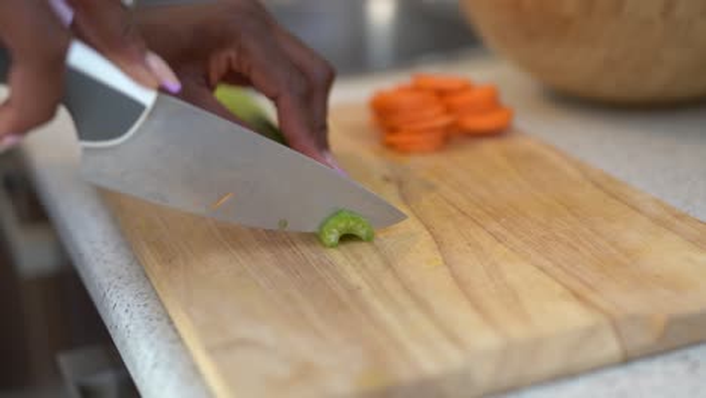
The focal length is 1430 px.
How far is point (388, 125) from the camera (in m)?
0.824
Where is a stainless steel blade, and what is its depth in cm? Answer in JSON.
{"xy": [227, 174], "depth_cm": 64.0}
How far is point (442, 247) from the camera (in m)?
0.673
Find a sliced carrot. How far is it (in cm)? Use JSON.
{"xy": [424, 124], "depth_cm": 80.2}
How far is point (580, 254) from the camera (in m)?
0.665
